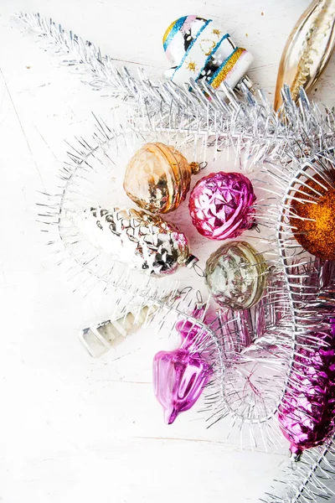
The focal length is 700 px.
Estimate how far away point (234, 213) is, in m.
0.448
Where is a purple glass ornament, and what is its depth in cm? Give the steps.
Location: (178, 381)
Opposite edges: (168, 423), (186, 350)
Apparent span = sqrt((186 - 168)^2 + (423 - 350)^2) = 75 px
Physical span ≈ 5.4 cm
Distance = focal length * physical span / apparent span = 700 * 5.4 / 75 = 50.4 cm
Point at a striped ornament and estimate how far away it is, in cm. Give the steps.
Location: (203, 54)
Opposite edges: (163, 36), (245, 72)
Apparent span = sqrt((245 - 163)^2 + (72 - 36)^2) = 90 px
Physical span ≈ 6.0 cm
Distance = focal length * physical span / apparent span = 700 * 6.0 / 90 = 46.7 cm
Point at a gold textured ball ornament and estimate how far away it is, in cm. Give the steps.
Location: (158, 178)
Opposite edges: (131, 198), (185, 158)
Apparent span = sqrt((185 - 131)^2 + (198 - 158)^2) = 67 px
Physical span ≈ 4.4 cm
Distance = focal length * physical span / apparent span = 700 * 4.4 / 67 = 46.0 cm
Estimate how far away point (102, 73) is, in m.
0.458
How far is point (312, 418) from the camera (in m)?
0.440
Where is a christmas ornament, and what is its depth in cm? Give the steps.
Location: (136, 240)
Opposite edges: (75, 216), (195, 261)
Apparent span = sqrt((195 - 75)^2 + (261 - 216)^2) = 128 px
Physical span ≈ 8.5 cm
Distance = focal length * physical span / apparent span = 700 * 8.5 / 128 = 46.5 cm
